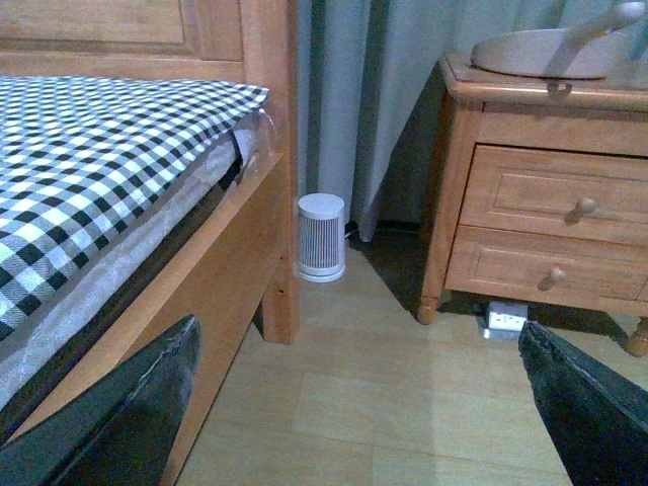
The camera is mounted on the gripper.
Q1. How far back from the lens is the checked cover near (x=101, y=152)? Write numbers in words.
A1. two hundred ninety-three millimetres

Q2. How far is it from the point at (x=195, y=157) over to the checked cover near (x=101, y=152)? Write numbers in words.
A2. eighty-seven millimetres

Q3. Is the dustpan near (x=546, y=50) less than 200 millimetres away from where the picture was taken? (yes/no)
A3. no

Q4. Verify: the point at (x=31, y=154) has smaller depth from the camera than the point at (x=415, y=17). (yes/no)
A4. yes

